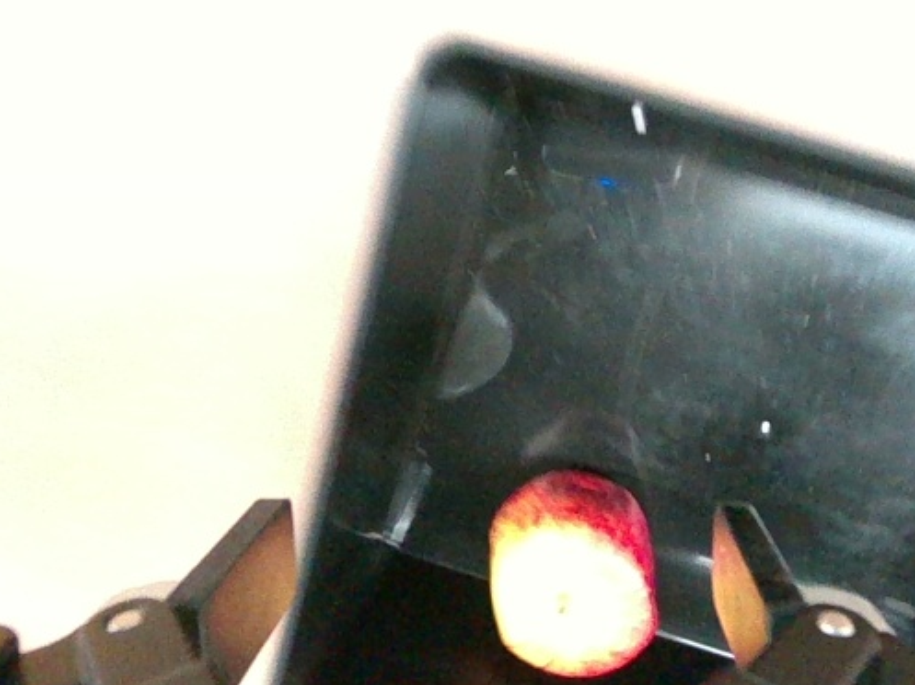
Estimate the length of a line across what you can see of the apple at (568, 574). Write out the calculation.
Actual size ≈ 6.6 cm
Opposite edges: (488, 583), (655, 566)
Size in the image = sqrt((655 - 488)^2 + (583 - 566)^2) = 168 px
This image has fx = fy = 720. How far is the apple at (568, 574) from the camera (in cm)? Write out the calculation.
Depth = focal length * actual size / size in the image = 720 * 6.6 / 168 = 28.3 cm
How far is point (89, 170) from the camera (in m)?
0.33
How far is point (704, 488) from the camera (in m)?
0.32
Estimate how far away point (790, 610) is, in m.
0.11
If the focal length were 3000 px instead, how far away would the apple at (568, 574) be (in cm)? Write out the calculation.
Depth = focal length * actual size / size in the image = 3000 * 6.6 / 168 = 117.9 cm
